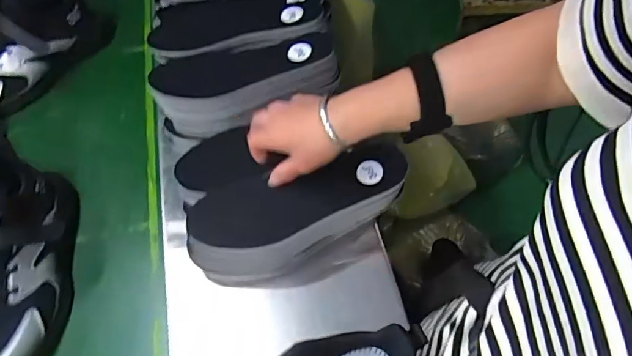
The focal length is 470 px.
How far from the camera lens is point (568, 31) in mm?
321

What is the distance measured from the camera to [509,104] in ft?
1.266

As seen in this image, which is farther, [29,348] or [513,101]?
[29,348]

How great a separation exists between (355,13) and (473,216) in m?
0.648

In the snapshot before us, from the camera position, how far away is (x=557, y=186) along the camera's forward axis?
240 mm

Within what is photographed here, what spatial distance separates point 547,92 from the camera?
1.226 feet

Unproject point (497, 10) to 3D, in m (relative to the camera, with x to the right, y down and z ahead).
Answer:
(0.578, -0.531, 1.507)

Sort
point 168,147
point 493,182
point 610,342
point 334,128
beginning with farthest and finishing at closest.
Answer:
point 493,182, point 168,147, point 334,128, point 610,342

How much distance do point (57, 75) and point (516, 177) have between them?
1132mm

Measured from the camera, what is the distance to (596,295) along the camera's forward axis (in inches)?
8.50

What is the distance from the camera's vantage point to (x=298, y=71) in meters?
0.543

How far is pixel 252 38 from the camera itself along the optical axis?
571 millimetres

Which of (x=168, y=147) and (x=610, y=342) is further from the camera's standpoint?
(x=168, y=147)

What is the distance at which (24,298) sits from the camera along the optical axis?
18.75 inches

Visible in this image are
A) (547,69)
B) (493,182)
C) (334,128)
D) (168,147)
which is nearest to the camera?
(547,69)

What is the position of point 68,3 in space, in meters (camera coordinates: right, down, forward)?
(-0.356, -0.251, 0.682)

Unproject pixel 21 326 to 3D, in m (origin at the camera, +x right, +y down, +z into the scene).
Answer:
(-0.291, 0.147, 0.468)

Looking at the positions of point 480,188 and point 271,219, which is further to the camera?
point 480,188

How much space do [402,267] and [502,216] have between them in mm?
451

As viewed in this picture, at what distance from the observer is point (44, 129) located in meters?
0.593

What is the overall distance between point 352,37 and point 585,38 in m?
0.931

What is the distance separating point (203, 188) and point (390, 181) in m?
0.196

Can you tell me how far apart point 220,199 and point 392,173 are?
18.1cm
